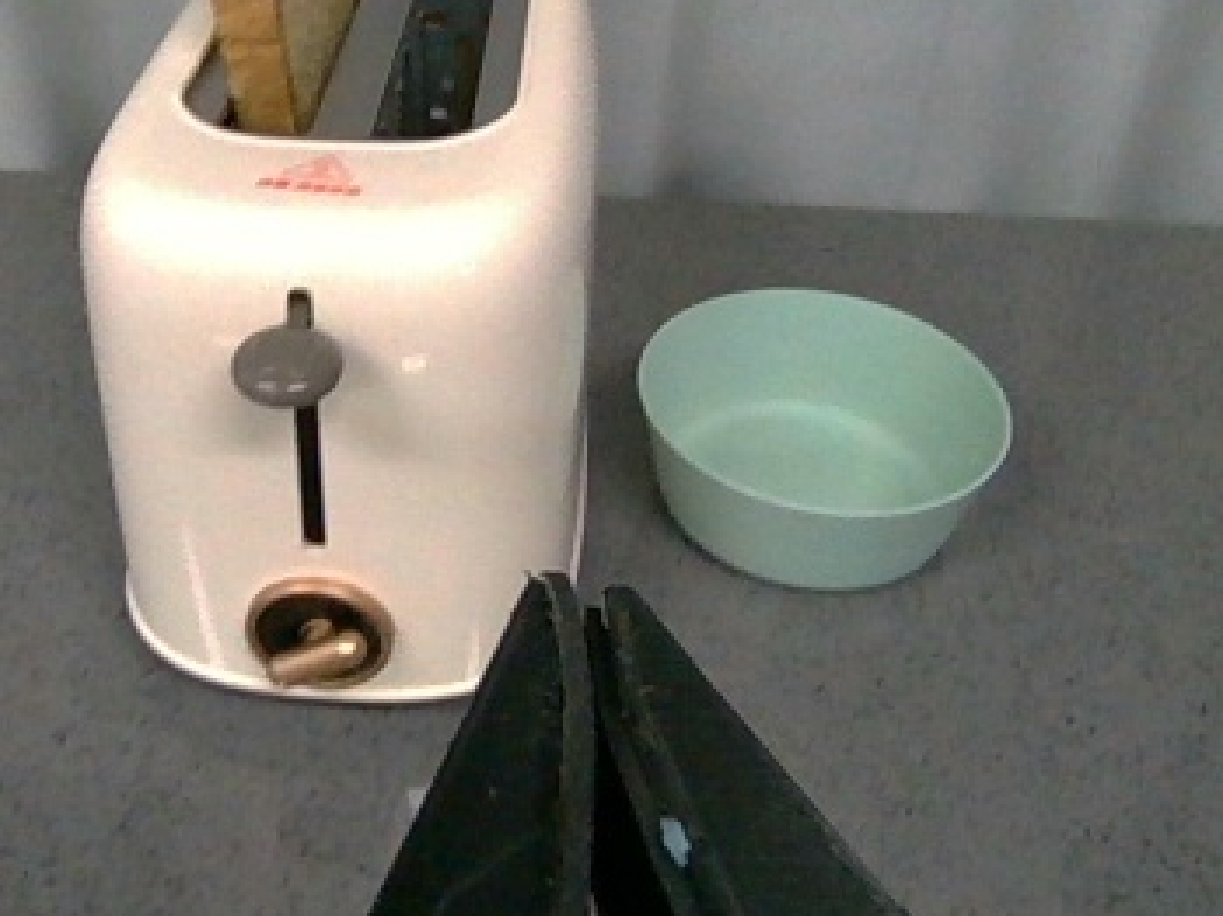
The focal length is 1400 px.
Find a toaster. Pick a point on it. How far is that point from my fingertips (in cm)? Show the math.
Where the fingertips would meet: pixel (568, 632), depth ~ 10.2 cm
Toaster: pixel (344, 309), depth ~ 30.5 cm
Forward = object depth - fingertip depth = 30.5 - 10.2 = 20.3 cm
Right of the fingertips ~ -3.1 cm
Down from the fingertips ~ -2.8 cm
Straight-line distance = sqrt(forward**2 + right**2 + down**2) = sqrt(20.3**2 + (-3.1)**2 + (-2.8)**2) = 20.7 cm
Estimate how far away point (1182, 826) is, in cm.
36.7
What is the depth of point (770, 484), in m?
0.482
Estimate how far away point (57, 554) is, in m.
0.449
